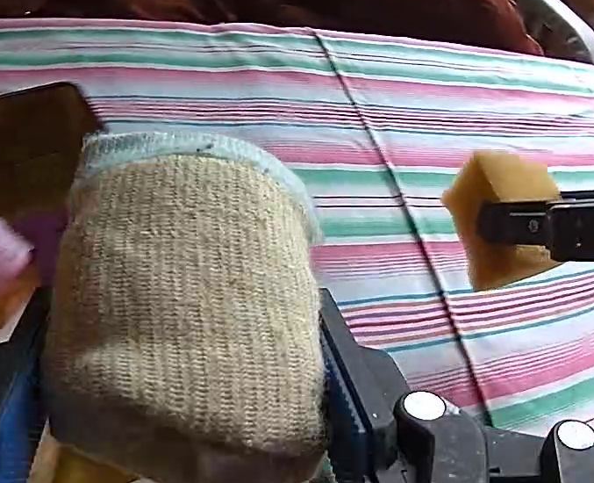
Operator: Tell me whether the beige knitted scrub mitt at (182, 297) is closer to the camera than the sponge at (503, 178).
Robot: Yes
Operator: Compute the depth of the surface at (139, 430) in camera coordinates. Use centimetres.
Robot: 8.4 cm
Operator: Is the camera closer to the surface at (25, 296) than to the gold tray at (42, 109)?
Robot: Yes
